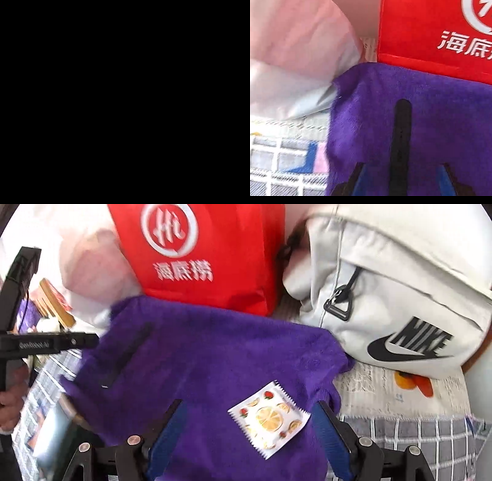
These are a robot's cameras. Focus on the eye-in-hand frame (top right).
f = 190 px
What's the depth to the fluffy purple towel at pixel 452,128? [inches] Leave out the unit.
8.5
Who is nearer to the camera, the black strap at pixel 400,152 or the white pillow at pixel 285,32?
white pillow
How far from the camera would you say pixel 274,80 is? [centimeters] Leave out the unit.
13.6
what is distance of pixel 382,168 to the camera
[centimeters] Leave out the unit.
17.9
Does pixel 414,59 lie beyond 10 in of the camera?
No.
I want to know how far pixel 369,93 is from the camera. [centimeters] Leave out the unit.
20.9
